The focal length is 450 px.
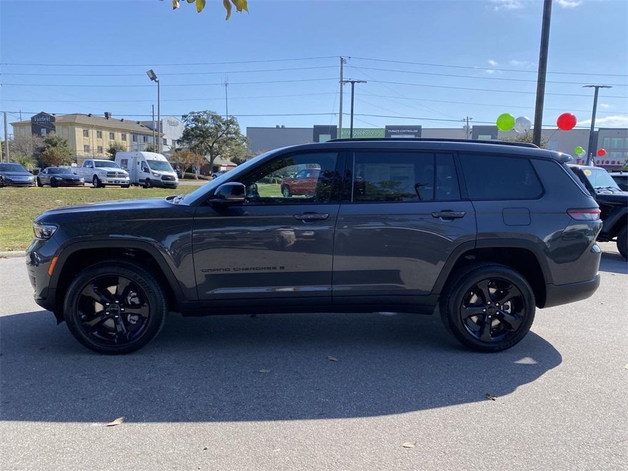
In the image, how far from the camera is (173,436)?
281cm

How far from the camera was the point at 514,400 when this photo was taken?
3.31 m

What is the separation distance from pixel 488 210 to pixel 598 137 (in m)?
77.0

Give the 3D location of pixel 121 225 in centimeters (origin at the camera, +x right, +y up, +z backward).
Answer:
(-165, 9, -384)

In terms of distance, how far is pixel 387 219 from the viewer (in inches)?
155

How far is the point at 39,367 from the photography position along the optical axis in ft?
12.4

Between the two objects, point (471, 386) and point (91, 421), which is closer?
point (91, 421)

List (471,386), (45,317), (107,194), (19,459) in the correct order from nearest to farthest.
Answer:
1. (19,459)
2. (471,386)
3. (45,317)
4. (107,194)

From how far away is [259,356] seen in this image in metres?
4.05

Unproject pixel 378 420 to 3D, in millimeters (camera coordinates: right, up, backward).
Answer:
(438, -1250, -3018)

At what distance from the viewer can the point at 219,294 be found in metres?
3.95

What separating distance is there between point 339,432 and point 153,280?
2.10m

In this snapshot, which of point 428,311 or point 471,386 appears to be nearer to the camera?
point 471,386

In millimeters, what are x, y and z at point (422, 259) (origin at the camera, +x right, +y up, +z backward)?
(976, -217, -4000)

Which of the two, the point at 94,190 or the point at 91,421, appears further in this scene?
the point at 94,190

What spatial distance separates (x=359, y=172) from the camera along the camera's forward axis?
4.05m

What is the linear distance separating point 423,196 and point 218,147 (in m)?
57.6

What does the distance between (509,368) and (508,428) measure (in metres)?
1.02

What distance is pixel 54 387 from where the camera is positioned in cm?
341

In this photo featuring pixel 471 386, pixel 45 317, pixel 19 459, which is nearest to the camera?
pixel 19 459

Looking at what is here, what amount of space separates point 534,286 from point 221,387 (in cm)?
306

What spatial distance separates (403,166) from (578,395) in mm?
2311

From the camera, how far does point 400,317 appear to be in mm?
5273
